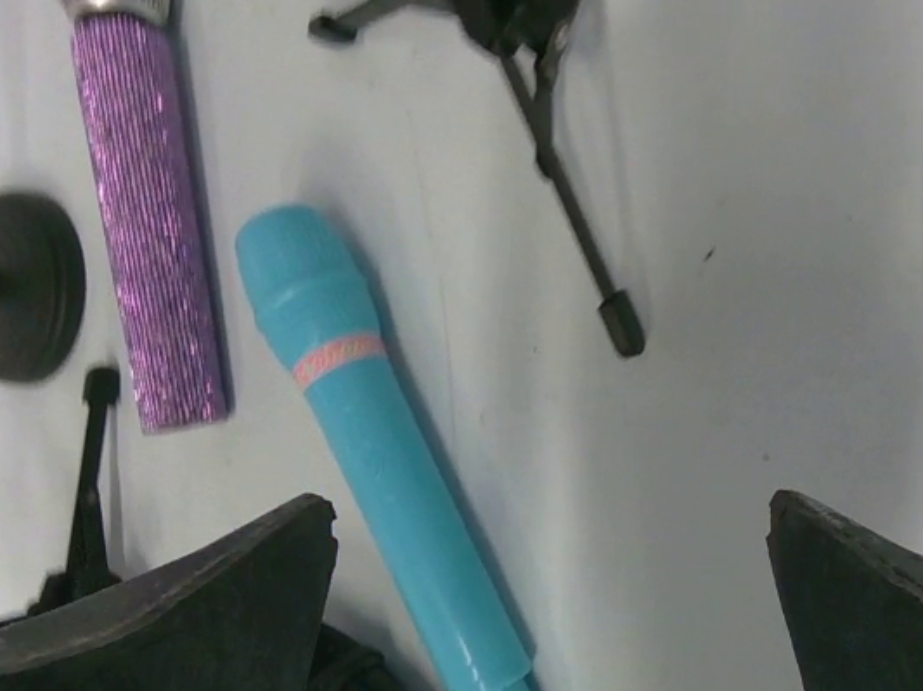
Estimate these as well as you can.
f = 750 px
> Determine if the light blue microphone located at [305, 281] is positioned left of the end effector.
Yes
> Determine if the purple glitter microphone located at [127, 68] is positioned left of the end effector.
Yes
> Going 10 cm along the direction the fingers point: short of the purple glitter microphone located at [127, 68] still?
Yes
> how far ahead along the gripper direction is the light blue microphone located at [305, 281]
13.3 cm
